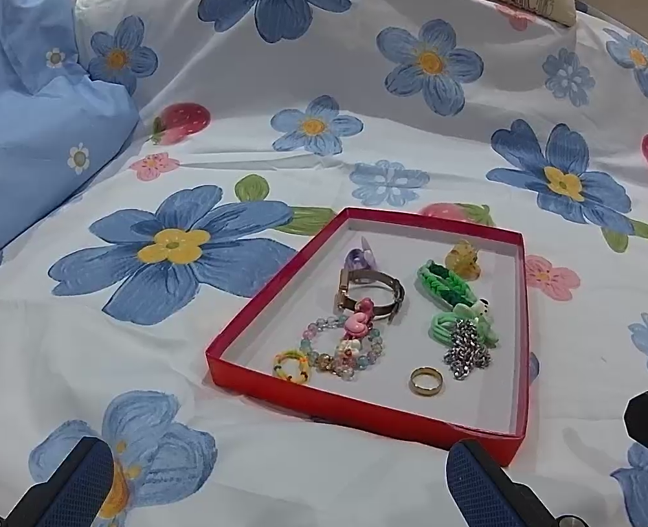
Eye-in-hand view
In the real scene, the flat red tray at (x=351, y=404) and the pink charm at (x=359, y=324) are separated by 9 cm, point to point.
The pink charm at (x=359, y=324) is at a depth of 30 cm.
Measured from the camera, the point at (x=149, y=17) is 59 cm away.
The distance from the camera to the flat red tray at (x=351, y=404) is 22 cm.
Of the point at (x=158, y=379) and the point at (x=272, y=227), the more distant from the viewpoint is the point at (x=272, y=227).
